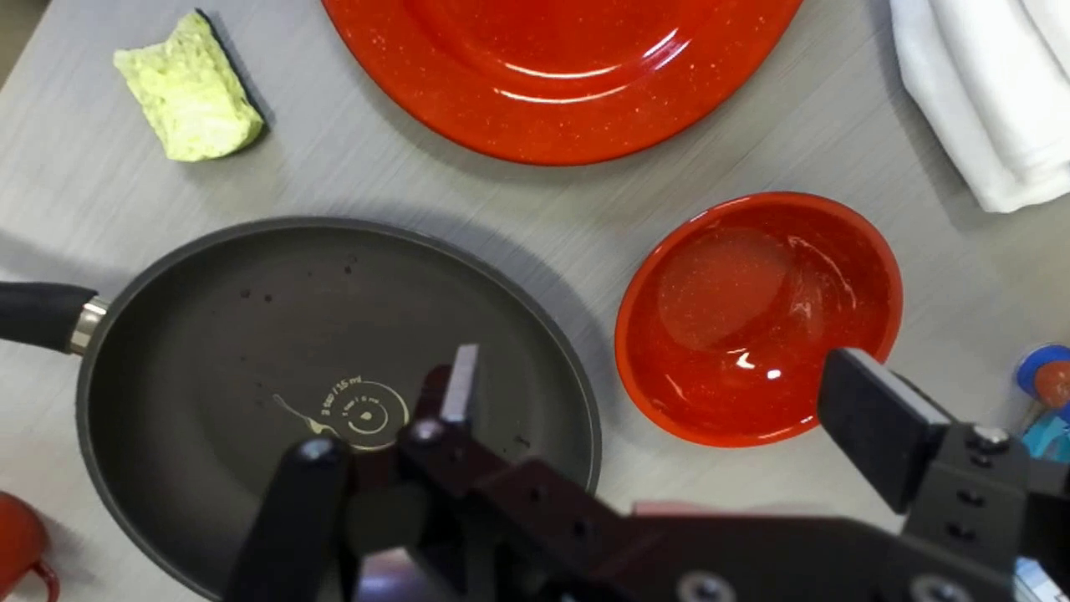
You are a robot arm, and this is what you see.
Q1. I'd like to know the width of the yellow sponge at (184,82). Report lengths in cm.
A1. About 5.3 cm.

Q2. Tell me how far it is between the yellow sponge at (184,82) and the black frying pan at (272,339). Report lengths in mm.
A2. About 162 mm.

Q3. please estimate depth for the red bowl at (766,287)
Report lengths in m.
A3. About 0.402 m.

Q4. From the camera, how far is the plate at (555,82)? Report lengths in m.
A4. About 0.338 m.

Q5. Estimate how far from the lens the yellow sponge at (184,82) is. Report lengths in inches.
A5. About 12.7 in.

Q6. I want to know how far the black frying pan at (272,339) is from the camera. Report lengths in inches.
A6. About 15.8 in.

